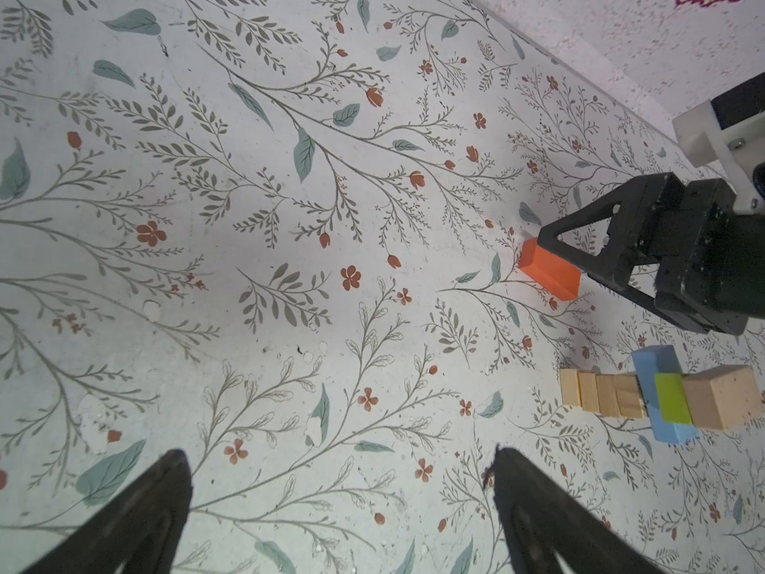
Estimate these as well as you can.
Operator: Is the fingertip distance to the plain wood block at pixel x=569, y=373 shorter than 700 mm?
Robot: yes
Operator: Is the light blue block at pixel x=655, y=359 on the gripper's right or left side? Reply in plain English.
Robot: To grasp the light blue block at pixel x=655, y=359, the jaws have to slide right.
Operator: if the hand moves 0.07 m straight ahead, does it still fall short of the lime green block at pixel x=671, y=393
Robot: yes
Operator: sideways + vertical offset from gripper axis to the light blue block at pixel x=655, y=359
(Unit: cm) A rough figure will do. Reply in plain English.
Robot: To center the light blue block at pixel x=655, y=359 on the tool axis, the gripper moves 22 cm right and 6 cm down.
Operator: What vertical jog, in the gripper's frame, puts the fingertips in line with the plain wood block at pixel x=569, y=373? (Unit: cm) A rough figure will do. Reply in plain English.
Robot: The up/down move of the end effector in its own frame that lines it up with the plain wood block at pixel x=569, y=373 is 11 cm down.
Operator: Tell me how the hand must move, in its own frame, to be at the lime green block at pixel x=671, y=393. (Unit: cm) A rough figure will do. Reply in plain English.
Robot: The hand-frame displacement from the fingertips to the lime green block at pixel x=671, y=393 is 22 cm right, 7 cm down and 10 cm forward.
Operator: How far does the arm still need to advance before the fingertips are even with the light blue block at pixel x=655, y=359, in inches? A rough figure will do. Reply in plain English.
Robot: Along where the gripper points, the separation between its tips and the light blue block at pixel x=655, y=359 is 5 in.
